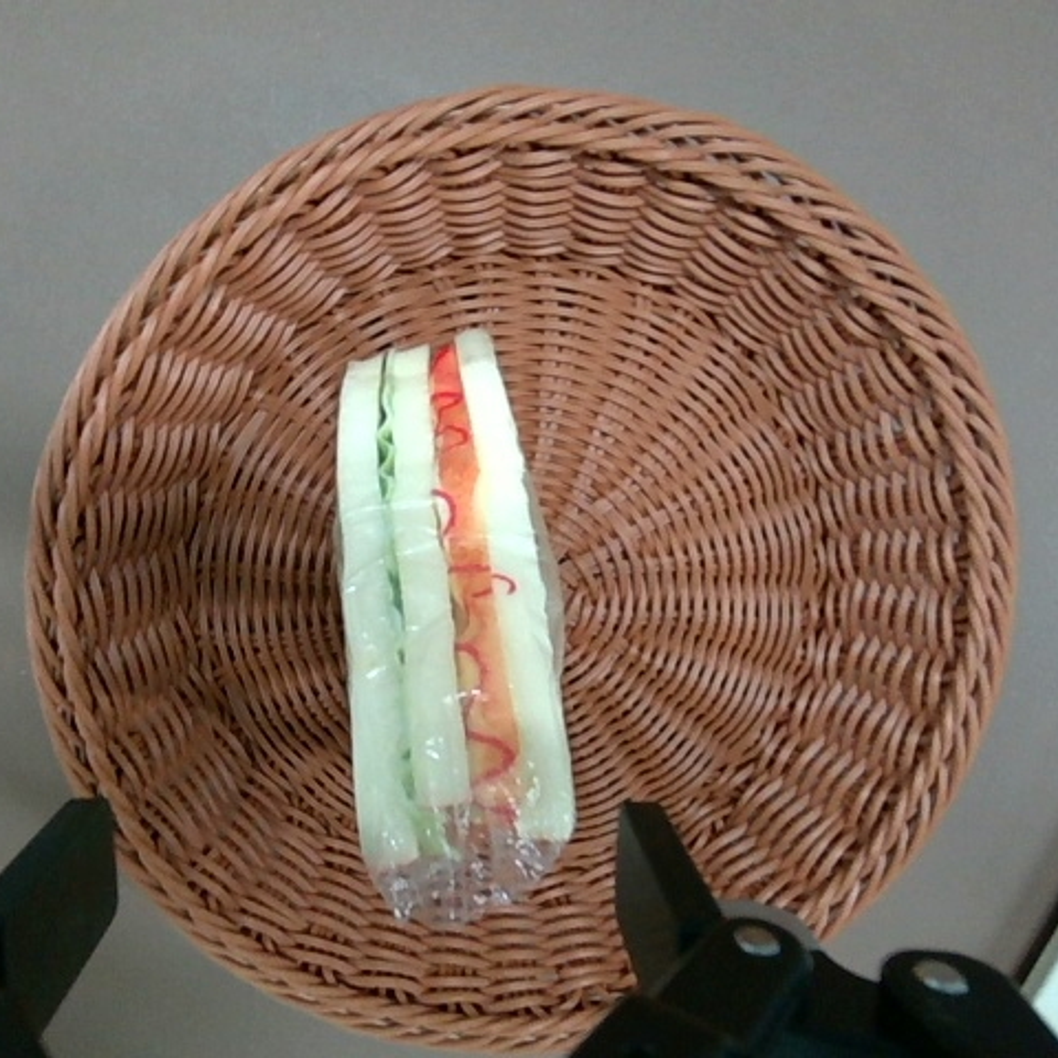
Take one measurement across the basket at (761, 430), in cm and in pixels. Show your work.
Physical size: about 28.9 cm
Opposite edges: (61, 755), (975, 365)
Size in the image = sqrt((975 - 61)^2 + (755 - 365)^2) = 994 px
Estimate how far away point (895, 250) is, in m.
0.236
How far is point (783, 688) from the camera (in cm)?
30.4
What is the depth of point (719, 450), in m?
0.286
